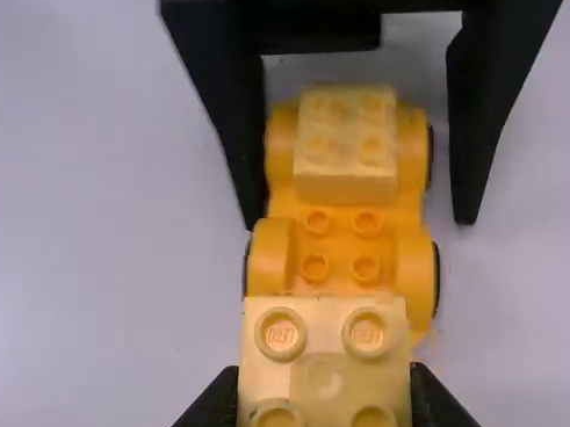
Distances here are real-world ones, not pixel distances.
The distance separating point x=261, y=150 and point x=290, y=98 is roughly 55 mm.
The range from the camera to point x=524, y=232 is 163 mm.
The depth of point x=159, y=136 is 203 mm.
